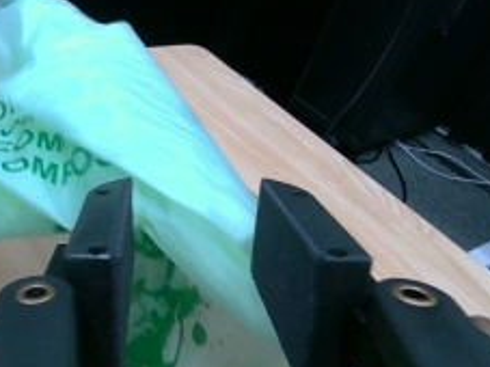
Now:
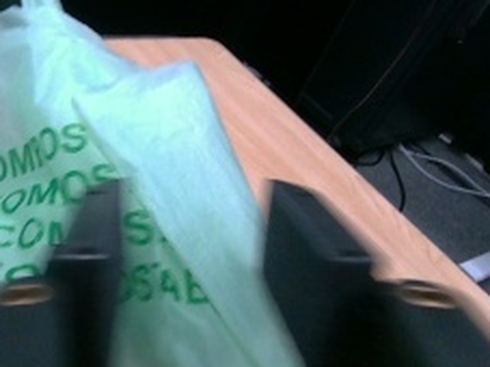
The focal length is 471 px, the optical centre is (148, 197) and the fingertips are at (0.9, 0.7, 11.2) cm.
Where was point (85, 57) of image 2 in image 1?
[62, 14]
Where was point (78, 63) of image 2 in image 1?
[57, 19]
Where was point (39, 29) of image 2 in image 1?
[27, 1]
